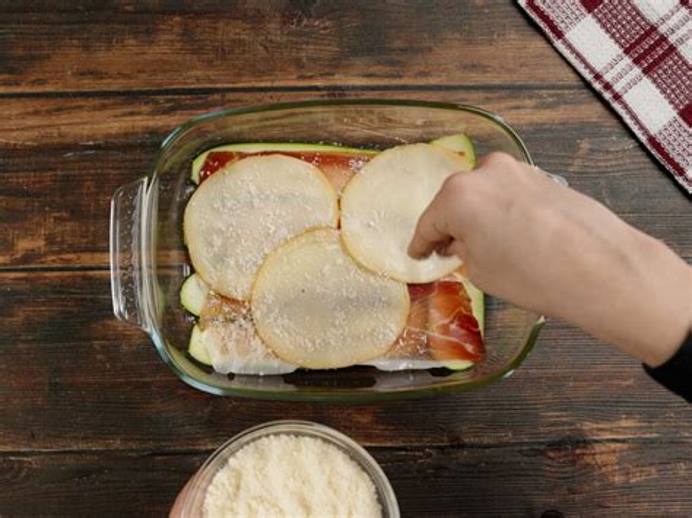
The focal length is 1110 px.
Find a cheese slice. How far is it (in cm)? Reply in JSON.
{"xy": [326, 304], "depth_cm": 72.2}
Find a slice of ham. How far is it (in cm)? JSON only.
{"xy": [320, 159], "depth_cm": 74.2}
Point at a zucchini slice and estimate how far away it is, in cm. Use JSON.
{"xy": [193, 294], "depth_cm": 73.6}
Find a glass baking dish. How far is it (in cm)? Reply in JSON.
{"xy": [310, 123], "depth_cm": 74.0}
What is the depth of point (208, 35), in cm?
76.7
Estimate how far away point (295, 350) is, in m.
0.720
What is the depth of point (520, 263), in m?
0.583
